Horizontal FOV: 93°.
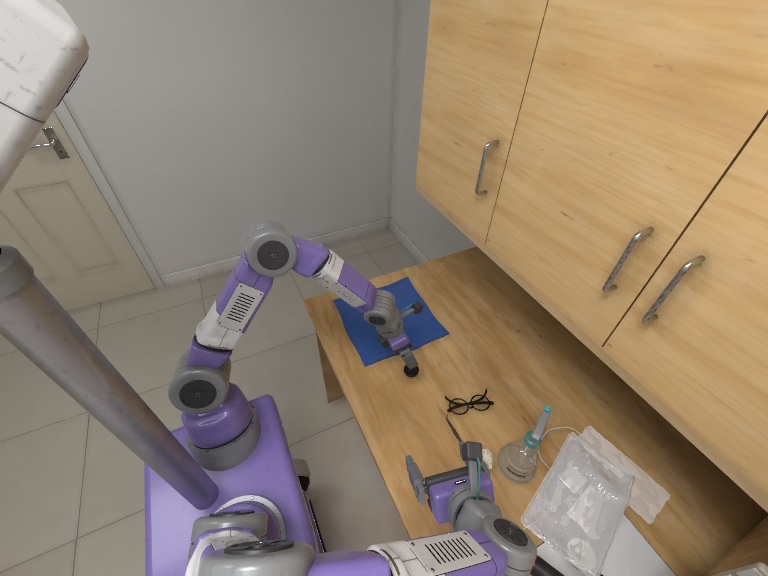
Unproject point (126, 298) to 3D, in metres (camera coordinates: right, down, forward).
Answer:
(-1.711, 0.070, 2.413)

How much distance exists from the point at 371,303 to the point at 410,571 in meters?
0.548

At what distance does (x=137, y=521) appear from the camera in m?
1.495

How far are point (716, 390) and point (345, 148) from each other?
2.307 meters

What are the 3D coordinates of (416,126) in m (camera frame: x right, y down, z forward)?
(0.200, -0.993, 2.232)

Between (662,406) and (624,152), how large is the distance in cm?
46.5

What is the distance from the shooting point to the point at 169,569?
0.669 m

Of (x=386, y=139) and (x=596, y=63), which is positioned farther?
(x=386, y=139)

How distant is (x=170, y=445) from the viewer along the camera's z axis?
22.92 inches

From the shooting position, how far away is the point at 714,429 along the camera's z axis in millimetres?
599

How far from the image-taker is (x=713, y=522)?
2.859 ft

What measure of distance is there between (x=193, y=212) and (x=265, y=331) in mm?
873

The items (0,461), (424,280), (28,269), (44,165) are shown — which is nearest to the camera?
(28,269)

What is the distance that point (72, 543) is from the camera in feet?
4.716

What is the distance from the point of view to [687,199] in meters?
0.538

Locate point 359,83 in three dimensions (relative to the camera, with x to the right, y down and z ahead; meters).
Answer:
(-0.150, -1.249, 2.218)

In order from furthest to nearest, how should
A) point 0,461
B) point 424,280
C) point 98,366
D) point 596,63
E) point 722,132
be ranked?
point 0,461, point 424,280, point 596,63, point 722,132, point 98,366

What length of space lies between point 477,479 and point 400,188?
7.808ft

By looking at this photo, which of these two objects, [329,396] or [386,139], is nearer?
[329,396]

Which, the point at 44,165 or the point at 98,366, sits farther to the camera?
the point at 44,165

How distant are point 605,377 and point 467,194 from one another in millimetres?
738

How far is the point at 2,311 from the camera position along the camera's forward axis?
0.333 m

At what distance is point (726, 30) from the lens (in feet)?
1.468
